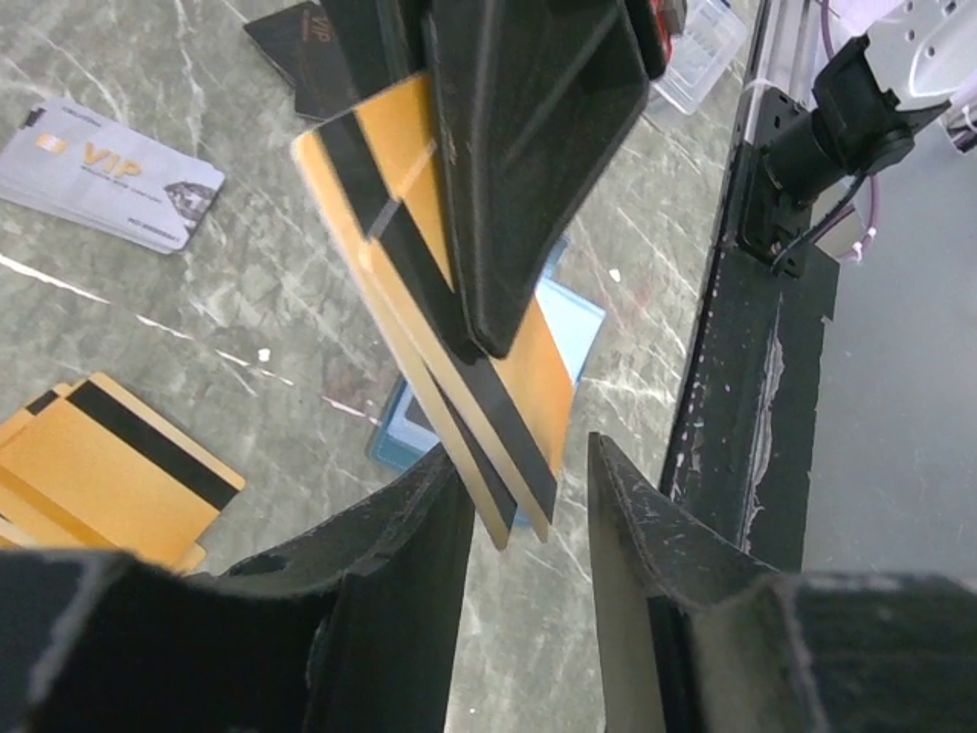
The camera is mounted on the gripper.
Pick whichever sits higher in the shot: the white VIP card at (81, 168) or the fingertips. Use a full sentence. The white VIP card at (81, 168) is higher in the shot.
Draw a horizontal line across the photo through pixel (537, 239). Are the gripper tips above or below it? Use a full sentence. In the photo, the gripper tips are below pixel (537, 239).
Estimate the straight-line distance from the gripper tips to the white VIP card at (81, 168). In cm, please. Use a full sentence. The separation between the fingertips and the white VIP card at (81, 168) measures 32.3 cm.
